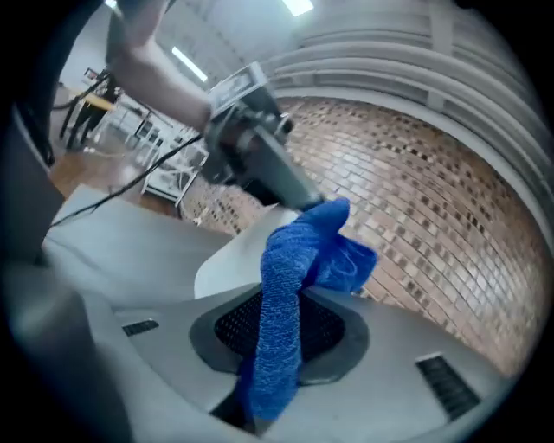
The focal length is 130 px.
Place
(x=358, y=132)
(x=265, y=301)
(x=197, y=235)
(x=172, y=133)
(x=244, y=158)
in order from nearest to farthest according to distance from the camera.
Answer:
1. (x=265, y=301)
2. (x=244, y=158)
3. (x=197, y=235)
4. (x=358, y=132)
5. (x=172, y=133)

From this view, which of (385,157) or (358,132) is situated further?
(358,132)

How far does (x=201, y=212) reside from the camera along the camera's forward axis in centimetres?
140.3

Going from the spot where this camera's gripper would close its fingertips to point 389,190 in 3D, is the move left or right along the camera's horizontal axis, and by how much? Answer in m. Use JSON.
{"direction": "right", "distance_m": 0.633}

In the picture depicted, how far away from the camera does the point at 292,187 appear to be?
108mm

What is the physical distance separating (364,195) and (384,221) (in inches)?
7.19

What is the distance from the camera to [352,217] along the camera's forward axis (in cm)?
65.8

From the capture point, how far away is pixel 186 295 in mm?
292

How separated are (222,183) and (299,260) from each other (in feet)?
0.424

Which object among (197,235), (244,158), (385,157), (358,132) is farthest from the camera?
(358,132)

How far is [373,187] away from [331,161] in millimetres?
338

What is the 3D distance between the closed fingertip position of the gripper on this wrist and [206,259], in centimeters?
48.9

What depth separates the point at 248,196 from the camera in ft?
3.590

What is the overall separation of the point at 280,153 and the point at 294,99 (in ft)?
6.335

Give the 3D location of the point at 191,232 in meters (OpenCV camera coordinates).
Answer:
(-0.410, 0.067, 0.546)

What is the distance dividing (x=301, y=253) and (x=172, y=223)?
24.36 inches

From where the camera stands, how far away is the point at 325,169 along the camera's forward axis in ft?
2.731

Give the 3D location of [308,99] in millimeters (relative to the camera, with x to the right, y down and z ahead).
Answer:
(353, -1392, 1194)

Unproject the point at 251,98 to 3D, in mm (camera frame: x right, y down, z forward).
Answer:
(-27, -120, 101)

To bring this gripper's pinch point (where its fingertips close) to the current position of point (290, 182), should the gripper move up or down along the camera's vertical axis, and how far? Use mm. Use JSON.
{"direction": "up", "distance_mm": 83}

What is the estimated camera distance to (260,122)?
0.365ft

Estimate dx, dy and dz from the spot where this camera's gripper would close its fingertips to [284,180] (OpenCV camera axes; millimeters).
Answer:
(12, -85, 2)

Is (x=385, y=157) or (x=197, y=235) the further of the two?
(x=385, y=157)

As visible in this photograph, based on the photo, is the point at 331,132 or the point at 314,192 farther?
the point at 331,132

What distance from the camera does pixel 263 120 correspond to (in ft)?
0.383

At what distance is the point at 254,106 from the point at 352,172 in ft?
2.663

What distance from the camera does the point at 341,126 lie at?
87.5 cm
